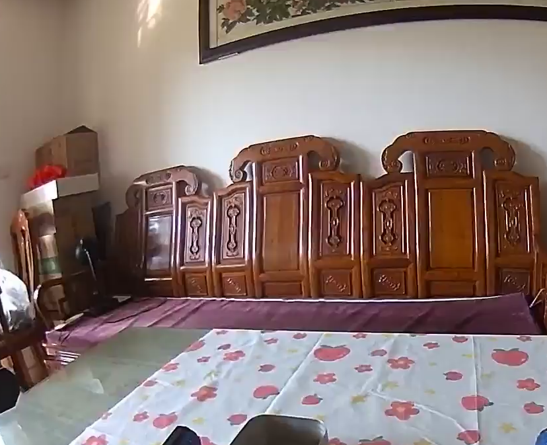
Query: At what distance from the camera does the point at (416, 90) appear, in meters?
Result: 1.53 m.
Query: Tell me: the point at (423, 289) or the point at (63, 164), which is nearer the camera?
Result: The point at (423, 289).
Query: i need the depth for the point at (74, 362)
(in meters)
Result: 1.01 m.
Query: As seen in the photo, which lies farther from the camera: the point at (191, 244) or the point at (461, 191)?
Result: The point at (191, 244).
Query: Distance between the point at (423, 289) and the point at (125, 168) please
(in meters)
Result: 1.74 m.
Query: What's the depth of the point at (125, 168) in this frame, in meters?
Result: 2.25 m.
